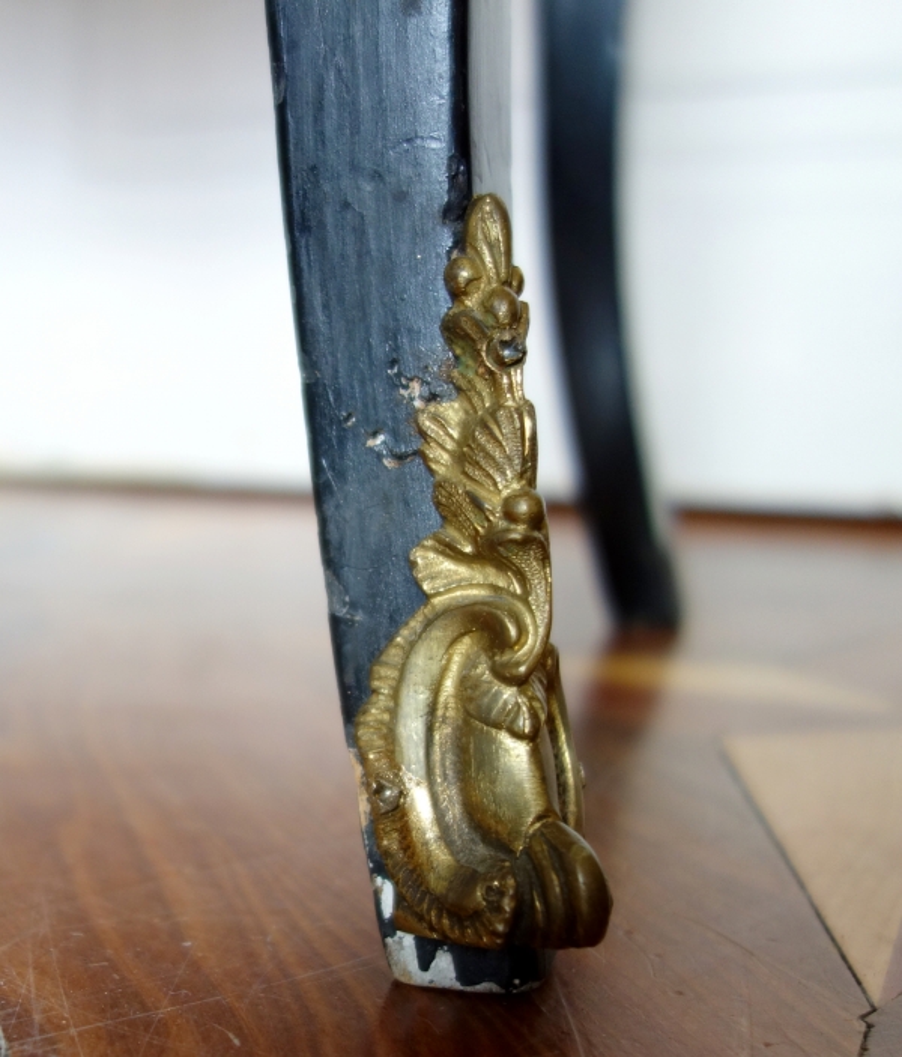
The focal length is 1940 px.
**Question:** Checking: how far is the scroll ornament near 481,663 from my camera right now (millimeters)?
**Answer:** It's 281 mm away.

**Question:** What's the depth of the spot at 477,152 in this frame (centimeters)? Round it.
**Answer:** That's 28 cm.

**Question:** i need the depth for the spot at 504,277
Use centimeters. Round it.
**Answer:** Somewhere near 28 cm.

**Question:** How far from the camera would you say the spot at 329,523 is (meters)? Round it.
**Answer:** Depth: 0.29 m.

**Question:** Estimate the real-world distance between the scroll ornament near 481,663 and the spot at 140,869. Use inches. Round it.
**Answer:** I'd say 4 in.

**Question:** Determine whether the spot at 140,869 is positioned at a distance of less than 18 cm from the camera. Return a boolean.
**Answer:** false

